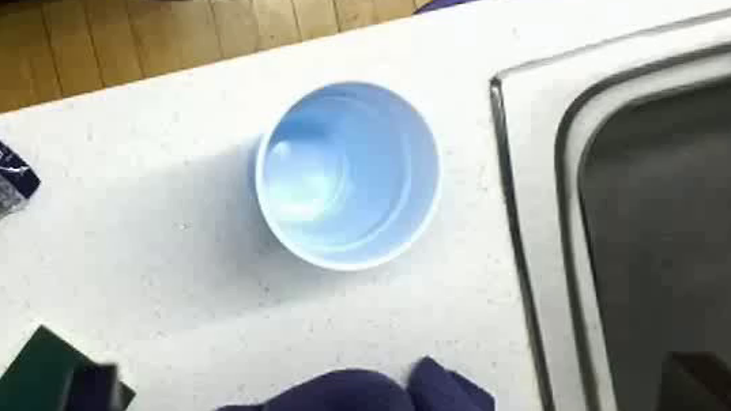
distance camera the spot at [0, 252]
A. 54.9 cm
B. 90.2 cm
A. 54.9 cm
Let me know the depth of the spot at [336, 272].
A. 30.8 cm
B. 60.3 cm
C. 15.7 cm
B. 60.3 cm
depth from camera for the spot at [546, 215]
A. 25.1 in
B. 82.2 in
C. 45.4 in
A. 25.1 in
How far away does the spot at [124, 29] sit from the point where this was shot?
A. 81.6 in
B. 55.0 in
B. 55.0 in
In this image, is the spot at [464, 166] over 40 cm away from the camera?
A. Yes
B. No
A. Yes
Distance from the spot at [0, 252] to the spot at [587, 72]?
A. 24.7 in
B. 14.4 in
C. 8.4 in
B. 14.4 in
